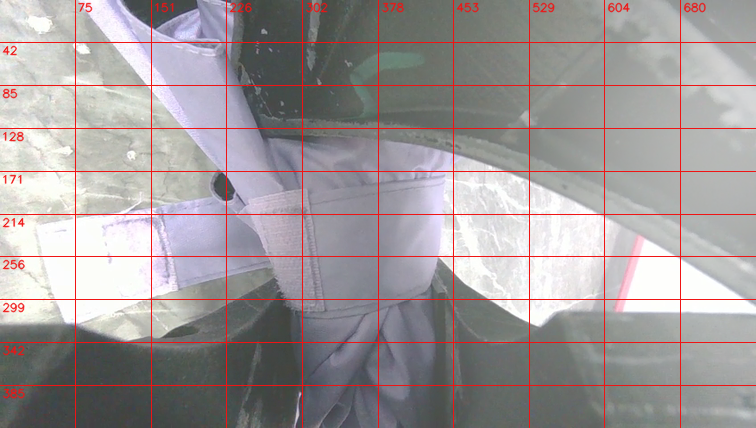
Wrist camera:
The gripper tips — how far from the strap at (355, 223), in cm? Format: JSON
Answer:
{"estimate_cm": 6.0}
